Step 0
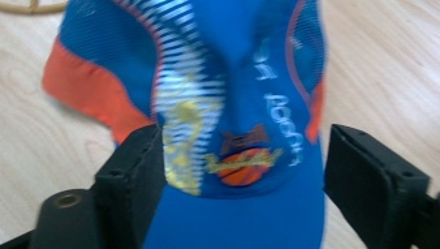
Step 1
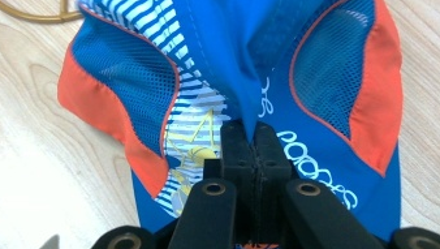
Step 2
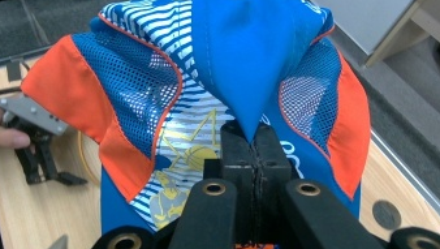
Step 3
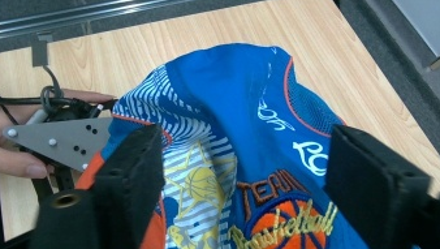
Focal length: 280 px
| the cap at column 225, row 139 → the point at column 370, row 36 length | 1.537 m. |
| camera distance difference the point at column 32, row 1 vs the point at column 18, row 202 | 0.880 m. |
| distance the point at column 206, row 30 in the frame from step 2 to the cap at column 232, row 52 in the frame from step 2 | 0.013 m. |
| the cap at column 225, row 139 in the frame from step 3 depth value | 0.115 m. |
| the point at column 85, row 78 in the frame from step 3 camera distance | 0.413 m. |
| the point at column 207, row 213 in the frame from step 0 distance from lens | 0.199 m. |
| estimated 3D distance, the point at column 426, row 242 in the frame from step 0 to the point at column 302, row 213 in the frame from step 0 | 0.153 m. |
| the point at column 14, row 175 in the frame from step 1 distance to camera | 0.197 m. |
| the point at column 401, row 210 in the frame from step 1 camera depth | 0.170 m. |
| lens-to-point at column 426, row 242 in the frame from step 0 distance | 0.066 m. |
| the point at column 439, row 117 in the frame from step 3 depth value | 1.242 m. |
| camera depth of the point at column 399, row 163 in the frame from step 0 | 0.073 m. |
